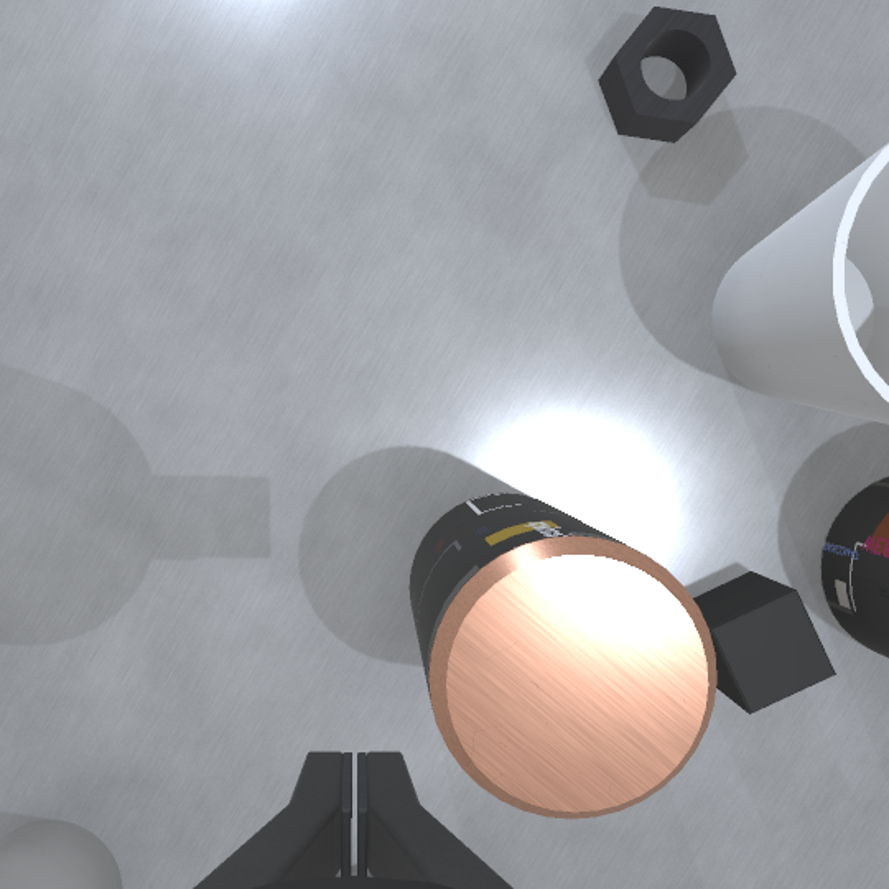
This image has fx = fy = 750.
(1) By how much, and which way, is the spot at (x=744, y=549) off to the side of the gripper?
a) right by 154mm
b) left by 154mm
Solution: a)
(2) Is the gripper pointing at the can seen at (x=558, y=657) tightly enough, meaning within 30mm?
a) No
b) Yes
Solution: a)
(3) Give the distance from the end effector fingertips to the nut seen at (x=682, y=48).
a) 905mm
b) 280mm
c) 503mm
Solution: b)
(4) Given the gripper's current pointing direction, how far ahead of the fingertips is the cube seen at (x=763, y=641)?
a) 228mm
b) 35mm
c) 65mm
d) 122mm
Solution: d)
